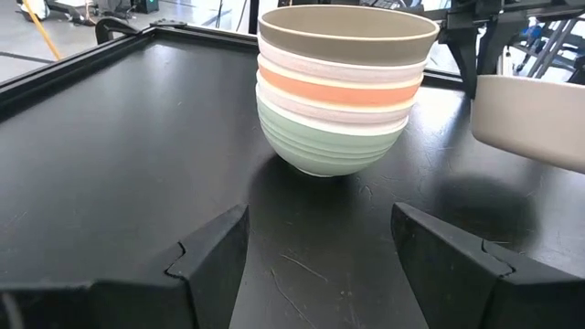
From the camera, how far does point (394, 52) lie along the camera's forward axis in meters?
0.196

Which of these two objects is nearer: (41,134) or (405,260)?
(405,260)

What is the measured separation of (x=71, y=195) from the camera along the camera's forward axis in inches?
9.43

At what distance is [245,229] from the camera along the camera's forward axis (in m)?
0.099

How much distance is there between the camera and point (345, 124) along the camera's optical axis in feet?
0.744

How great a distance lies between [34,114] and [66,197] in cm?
15.9

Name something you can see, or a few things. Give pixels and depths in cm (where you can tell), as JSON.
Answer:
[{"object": "mint green bowl", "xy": [329, 142], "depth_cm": 23.4}, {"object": "olive-grey bowl", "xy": [347, 37]}]

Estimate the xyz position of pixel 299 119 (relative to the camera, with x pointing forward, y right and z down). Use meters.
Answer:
(0.228, 0.004, -0.037)

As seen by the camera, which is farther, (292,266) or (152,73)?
(152,73)

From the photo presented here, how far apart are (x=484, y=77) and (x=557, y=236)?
0.572ft

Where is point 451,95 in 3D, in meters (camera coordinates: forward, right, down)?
(0.620, 0.329, -0.151)

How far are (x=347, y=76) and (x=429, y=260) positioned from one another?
0.149 m

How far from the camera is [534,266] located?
6.2cm

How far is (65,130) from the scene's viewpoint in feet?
1.015

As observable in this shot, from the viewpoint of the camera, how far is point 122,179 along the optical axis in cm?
26.4

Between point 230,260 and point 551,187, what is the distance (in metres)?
0.442

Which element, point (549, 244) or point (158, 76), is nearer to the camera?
point (549, 244)

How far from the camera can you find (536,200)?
339 millimetres
